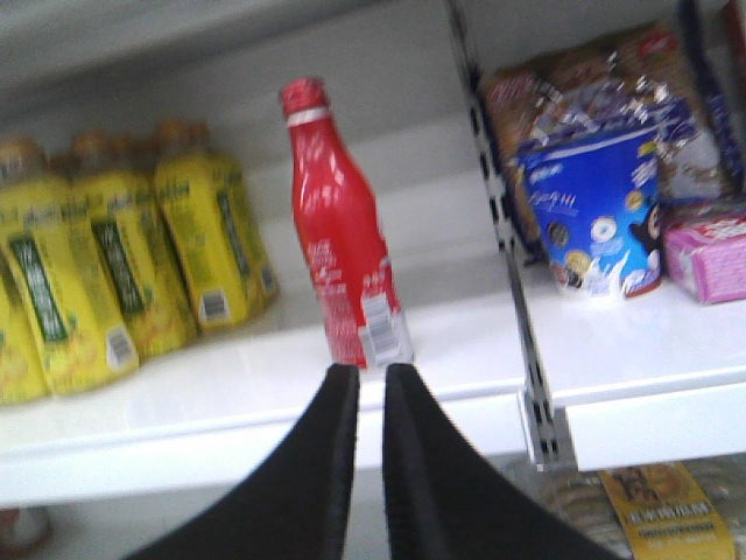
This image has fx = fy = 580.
L/R offset to the red cap ... left: 3.6 centimetres
the red cap height off gripper centerline, wrist view ... up: 4.3 centimetres
tool tip to the red cap along axis ... 24.1 centimetres
